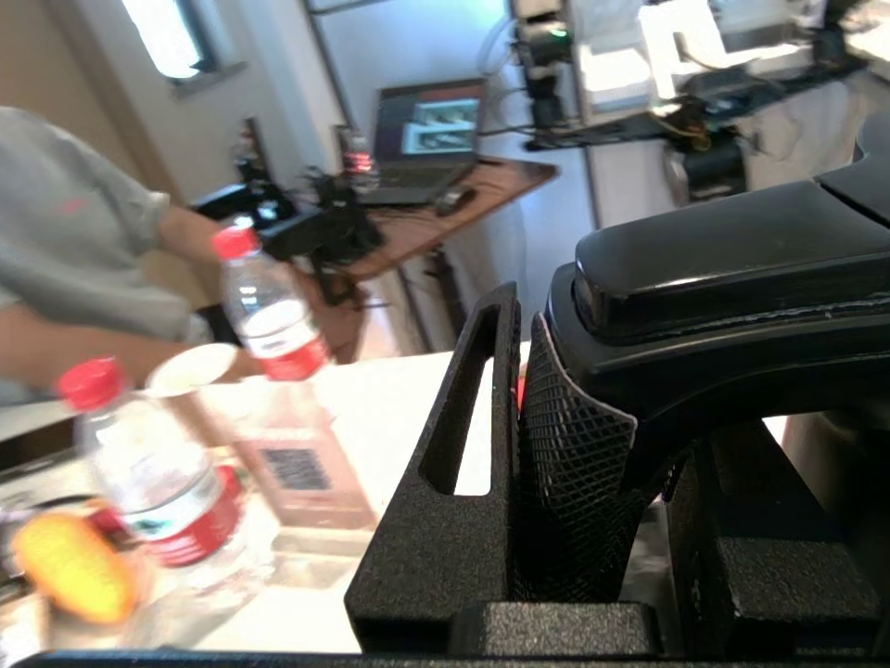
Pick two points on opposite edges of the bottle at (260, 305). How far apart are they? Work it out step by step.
Real size ≈ 6.4 cm
Endpoints: (232, 322), (296, 286)
Apparent size = √((296 - 232)² + (322 - 286)²) = 73 px
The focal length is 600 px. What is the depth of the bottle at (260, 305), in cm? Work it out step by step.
Distance from the camera = focal length · real size / apparent size = 600 · 6.4 / 73 = 52.6 cm
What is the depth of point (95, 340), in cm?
79.5
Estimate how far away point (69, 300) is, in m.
0.793
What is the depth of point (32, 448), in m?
0.673
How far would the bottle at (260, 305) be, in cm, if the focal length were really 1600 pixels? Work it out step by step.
Distance from the camera = focal length · real size / apparent size = 1600 · 6.4 / 73 = 140.3 cm
